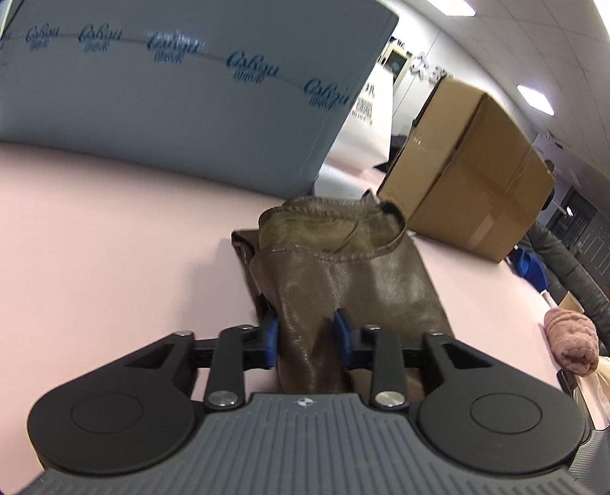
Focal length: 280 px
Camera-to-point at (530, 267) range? 69.9 cm.
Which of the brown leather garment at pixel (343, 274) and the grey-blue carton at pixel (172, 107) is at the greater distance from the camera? The grey-blue carton.
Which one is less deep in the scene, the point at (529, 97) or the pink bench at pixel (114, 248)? The pink bench at pixel (114, 248).
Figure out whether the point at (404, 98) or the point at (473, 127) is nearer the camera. The point at (473, 127).
